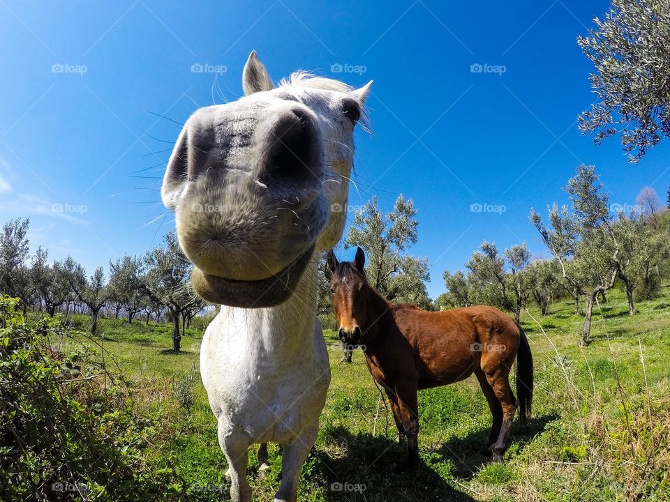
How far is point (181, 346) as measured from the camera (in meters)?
26.9

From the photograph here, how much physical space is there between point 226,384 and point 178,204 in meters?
1.92

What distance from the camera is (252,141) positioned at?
1273 mm

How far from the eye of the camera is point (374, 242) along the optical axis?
18.5 m

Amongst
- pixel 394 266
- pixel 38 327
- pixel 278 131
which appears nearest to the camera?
pixel 278 131

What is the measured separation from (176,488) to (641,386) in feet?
23.9

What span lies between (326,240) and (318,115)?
80cm

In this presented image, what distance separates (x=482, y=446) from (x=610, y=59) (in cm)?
903

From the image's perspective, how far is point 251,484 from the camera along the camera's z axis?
169 inches

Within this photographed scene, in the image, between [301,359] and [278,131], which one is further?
[301,359]

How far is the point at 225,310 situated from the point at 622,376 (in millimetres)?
8557

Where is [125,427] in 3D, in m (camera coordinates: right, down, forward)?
(-1.96, 1.66, 3.21)

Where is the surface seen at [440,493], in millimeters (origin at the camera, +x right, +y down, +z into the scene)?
(1322, 3061, 4301)

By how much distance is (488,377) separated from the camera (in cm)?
592

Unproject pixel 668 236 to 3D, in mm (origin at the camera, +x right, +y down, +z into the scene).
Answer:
(38579, -1737, 39562)

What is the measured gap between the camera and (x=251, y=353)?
266 centimetres

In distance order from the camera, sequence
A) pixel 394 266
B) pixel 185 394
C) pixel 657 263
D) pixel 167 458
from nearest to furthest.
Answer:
pixel 167 458
pixel 185 394
pixel 394 266
pixel 657 263

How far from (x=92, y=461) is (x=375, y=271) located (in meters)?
16.7

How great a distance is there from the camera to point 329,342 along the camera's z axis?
24781mm

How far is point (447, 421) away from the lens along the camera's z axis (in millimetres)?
7074

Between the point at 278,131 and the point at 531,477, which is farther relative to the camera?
the point at 531,477

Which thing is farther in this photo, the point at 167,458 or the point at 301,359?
the point at 167,458

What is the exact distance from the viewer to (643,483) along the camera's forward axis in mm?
3070
